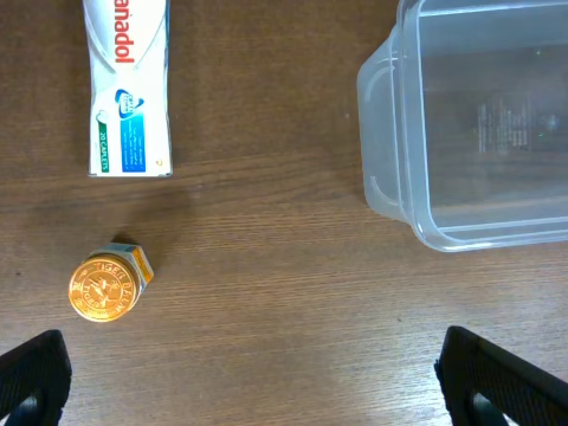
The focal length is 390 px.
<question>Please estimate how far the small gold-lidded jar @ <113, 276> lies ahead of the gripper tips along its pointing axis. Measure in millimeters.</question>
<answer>Approx. 111 millimeters</answer>
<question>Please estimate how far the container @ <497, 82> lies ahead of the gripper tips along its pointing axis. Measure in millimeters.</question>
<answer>Approx. 229 millimeters</answer>
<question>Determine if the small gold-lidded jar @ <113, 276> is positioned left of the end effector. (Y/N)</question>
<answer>Y</answer>
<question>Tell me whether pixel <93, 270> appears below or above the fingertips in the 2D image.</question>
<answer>Above</answer>
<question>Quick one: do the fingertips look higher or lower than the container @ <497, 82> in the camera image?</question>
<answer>Lower</answer>
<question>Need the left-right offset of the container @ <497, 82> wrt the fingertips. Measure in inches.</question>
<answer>7 inches right</answer>
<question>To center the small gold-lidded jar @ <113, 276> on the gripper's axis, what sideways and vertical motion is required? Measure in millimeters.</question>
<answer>83 millimeters left; 57 millimeters down</answer>
